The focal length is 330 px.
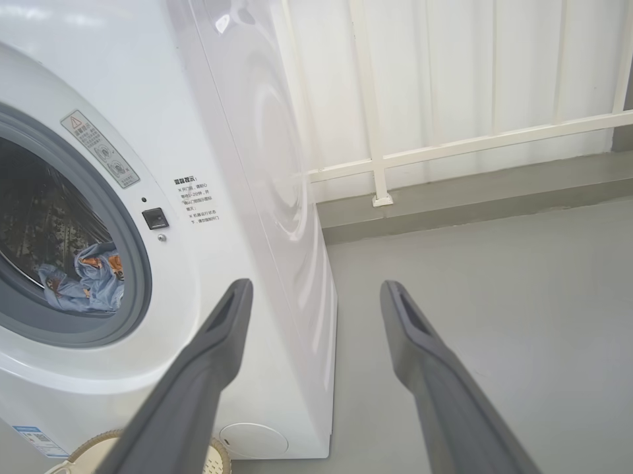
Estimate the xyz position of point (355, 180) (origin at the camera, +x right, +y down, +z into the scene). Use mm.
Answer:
(150, -230, 1339)

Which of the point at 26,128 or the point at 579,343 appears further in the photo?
the point at 579,343

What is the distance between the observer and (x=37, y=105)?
0.299 m

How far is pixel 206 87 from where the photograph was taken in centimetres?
29.2

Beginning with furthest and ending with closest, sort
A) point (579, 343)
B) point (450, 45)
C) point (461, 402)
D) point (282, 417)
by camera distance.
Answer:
point (450, 45)
point (579, 343)
point (282, 417)
point (461, 402)

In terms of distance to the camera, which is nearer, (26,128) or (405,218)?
(26,128)

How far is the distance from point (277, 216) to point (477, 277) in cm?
67.7

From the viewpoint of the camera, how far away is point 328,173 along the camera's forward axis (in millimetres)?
1271

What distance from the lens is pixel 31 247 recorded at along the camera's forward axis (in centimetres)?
62.1

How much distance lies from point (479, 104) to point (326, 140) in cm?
54.3

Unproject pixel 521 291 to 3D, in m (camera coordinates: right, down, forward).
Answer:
(0.506, 0.137, 0.800)

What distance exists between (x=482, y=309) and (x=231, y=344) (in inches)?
32.62

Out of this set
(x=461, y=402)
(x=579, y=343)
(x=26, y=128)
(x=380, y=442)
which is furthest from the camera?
(x=579, y=343)

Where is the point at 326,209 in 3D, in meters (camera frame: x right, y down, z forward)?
(0.033, -0.115, 1.356)

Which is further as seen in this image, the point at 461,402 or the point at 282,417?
the point at 282,417

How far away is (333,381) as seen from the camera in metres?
0.651

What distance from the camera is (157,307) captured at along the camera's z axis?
1.322 feet

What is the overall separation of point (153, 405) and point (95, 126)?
33.2cm

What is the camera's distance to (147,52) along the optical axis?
0.841 ft

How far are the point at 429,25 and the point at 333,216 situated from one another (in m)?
0.691

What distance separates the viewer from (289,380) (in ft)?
1.374

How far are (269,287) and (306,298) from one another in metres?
0.190

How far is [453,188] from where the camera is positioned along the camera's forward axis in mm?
1269
